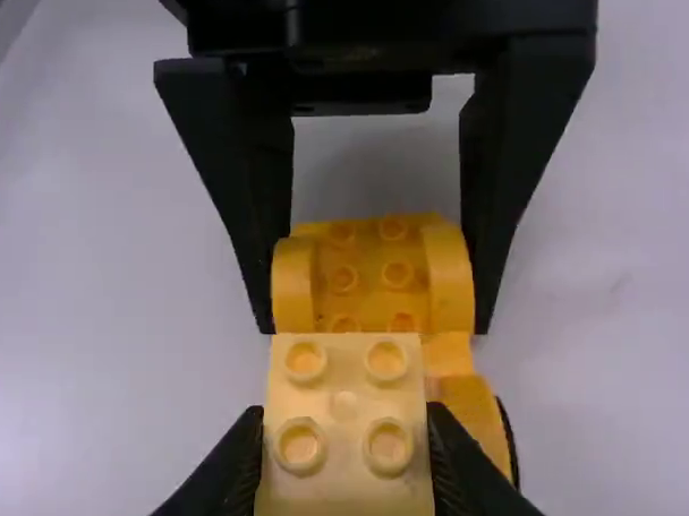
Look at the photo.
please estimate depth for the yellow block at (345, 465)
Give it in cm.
8.1 centimetres
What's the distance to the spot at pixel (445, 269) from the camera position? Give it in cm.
12.0 centimetres
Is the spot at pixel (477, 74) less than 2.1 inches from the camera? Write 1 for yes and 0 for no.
0
